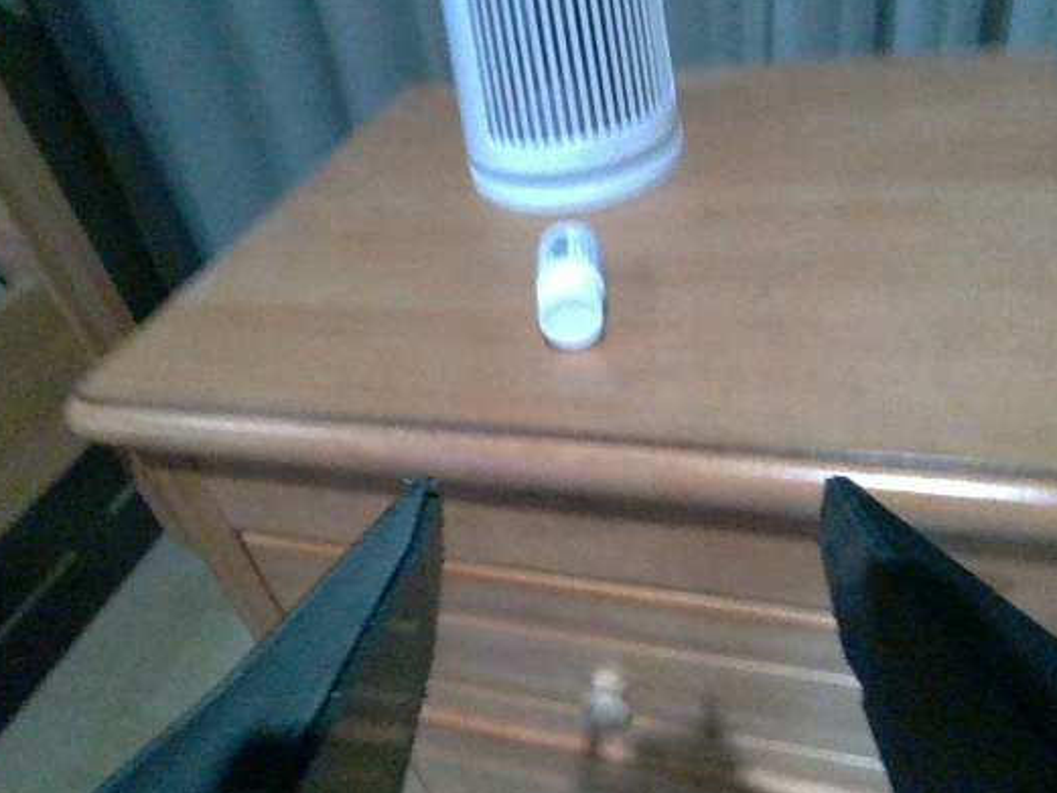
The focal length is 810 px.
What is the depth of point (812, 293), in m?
0.346
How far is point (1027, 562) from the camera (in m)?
0.281
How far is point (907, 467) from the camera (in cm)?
26.1
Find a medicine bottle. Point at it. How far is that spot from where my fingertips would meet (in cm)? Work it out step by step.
Where the fingertips would meet: pixel (622, 507), depth ~ 10.0 cm
Medicine bottle: pixel (571, 284), depth ~ 32.0 cm
Ahead = object depth - fingertip depth = 32.0 - 10.0 = 22.0 cm
Right of the fingertips ~ -0.3 cm
Down from the fingertips ~ -3.9 cm
Distance = sqrt(ahead**2 + right**2 + down**2) = sqrt(22.0**2 + (-0.3)**2 + (-3.9)**2) = 22.3 cm
